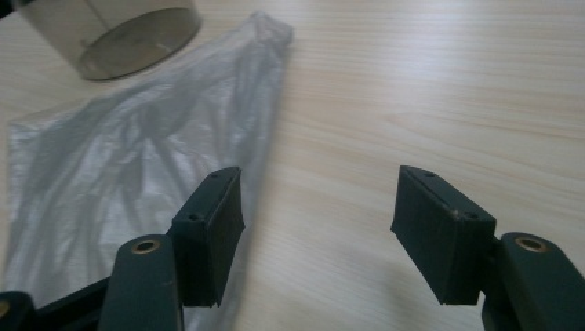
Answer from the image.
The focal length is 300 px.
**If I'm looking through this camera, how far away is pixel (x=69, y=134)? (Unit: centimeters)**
I'd say 24.2 centimeters.

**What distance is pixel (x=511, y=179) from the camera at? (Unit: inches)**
It's roughly 5.6 inches from the lens.

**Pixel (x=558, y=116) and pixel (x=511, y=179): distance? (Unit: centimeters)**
Around 5.2 centimeters.

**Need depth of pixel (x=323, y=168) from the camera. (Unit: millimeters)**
Roughly 170 millimeters.

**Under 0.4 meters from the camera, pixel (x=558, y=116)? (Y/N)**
Y

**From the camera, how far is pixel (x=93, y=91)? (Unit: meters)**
Close to 0.284 meters.

